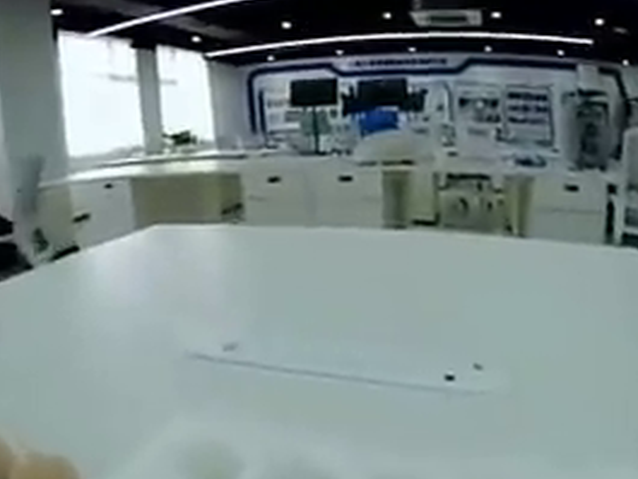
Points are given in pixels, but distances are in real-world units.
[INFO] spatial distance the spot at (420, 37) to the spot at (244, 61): 240 cm
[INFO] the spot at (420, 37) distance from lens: 640 cm
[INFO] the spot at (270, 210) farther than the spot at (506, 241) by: 195 cm
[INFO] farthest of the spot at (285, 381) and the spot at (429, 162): The spot at (429, 162)
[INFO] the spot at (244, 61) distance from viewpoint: 660 cm
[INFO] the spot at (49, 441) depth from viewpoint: 30 cm
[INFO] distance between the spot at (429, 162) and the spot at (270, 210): 95 cm
